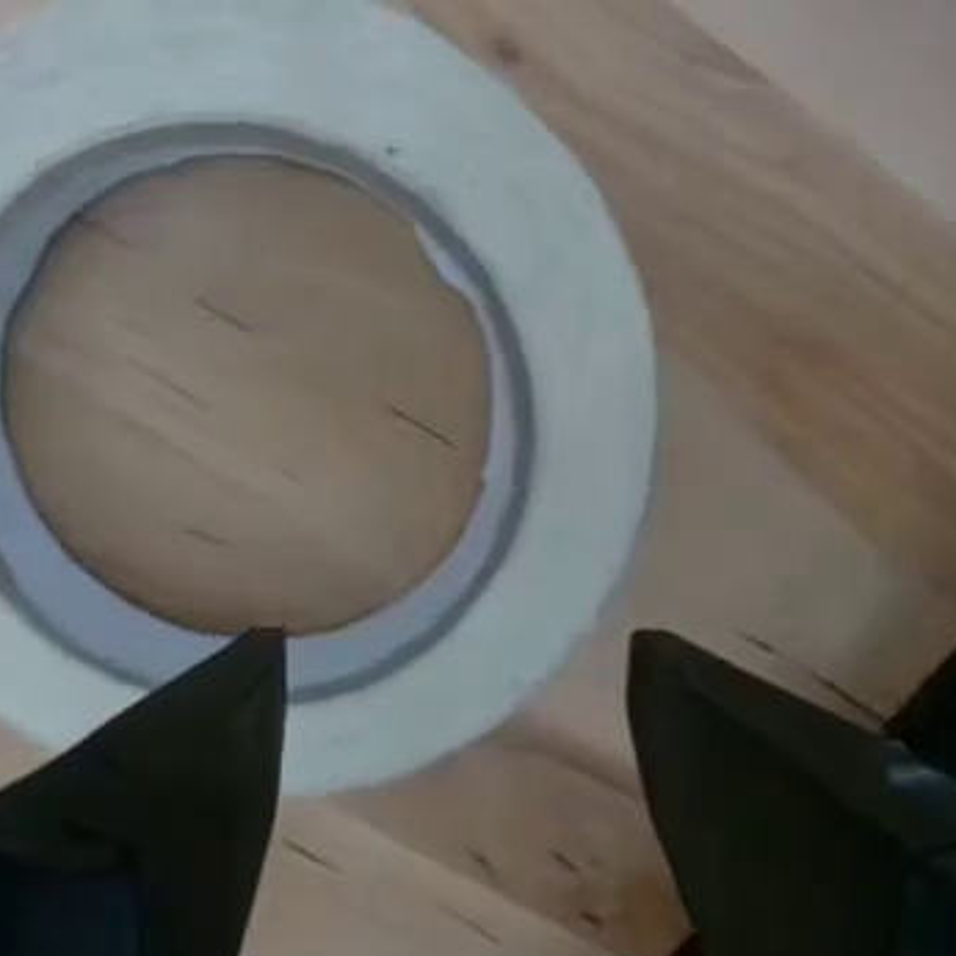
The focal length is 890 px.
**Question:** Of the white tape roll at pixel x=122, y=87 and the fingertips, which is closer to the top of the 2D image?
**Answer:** The white tape roll at pixel x=122, y=87.

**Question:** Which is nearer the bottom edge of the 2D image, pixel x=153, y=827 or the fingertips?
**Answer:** Pixel x=153, y=827.

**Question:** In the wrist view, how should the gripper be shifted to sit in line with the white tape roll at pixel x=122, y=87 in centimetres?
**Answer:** 4.2 cm to the left / 6.6 cm up.

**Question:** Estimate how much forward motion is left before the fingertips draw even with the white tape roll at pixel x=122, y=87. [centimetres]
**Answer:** 2.8 cm.

